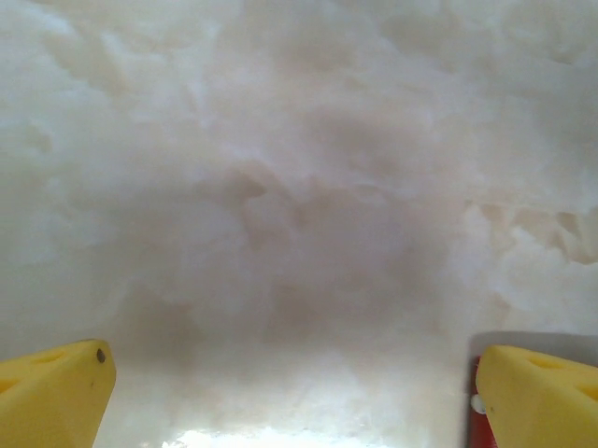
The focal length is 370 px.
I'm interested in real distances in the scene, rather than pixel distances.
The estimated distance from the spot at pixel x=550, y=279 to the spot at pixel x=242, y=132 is 13.6 cm.
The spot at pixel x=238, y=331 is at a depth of 12.4 cm.
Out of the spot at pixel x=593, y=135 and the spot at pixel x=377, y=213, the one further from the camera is the spot at pixel x=593, y=135.
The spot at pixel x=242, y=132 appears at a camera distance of 12.7 cm.
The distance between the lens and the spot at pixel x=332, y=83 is 13.4 cm.
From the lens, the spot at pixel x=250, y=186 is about 12.7 cm away.
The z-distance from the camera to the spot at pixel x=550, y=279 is 14.9 cm.
